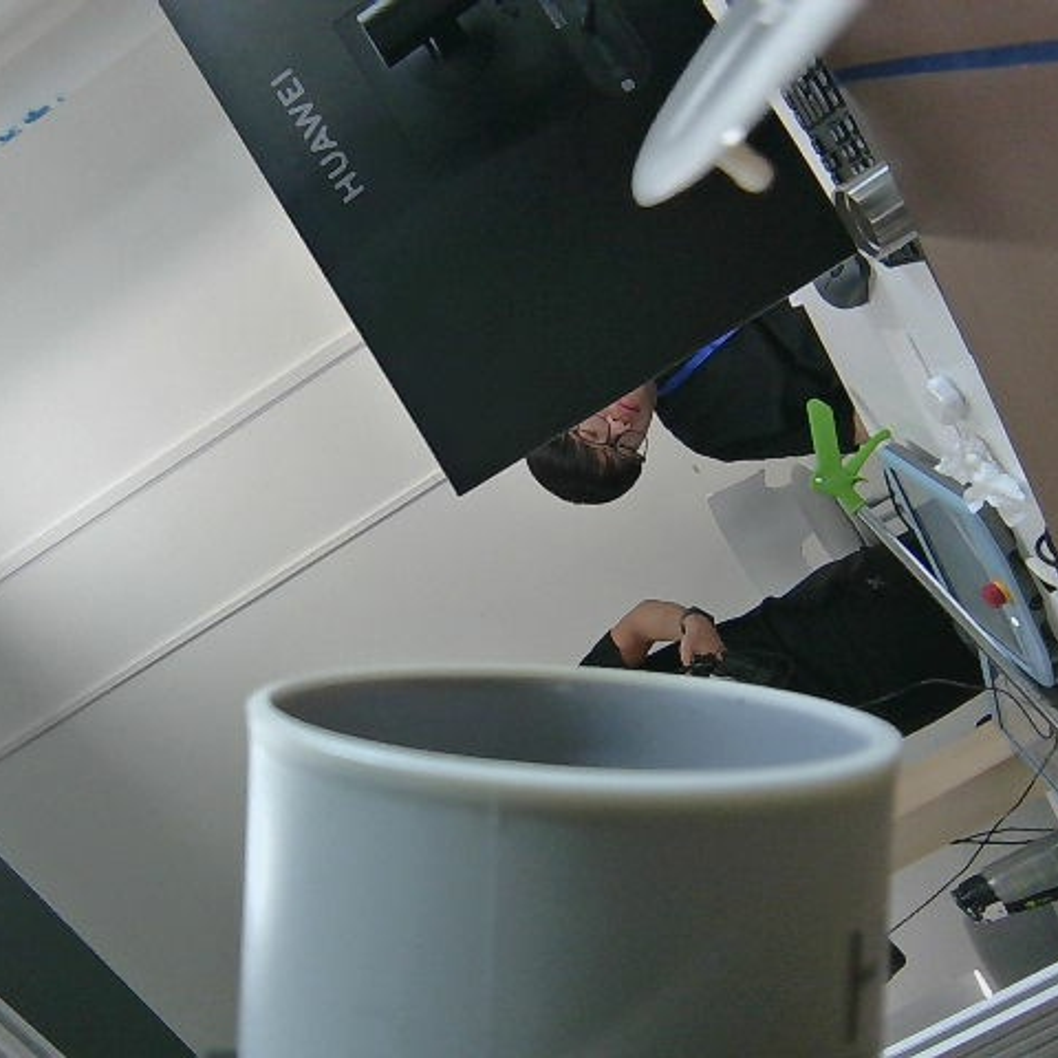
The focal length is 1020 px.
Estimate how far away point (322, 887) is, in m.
0.11
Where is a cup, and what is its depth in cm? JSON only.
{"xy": [505, 860], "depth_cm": 10.1}
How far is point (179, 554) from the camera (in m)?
2.85
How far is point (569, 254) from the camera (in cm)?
70.3
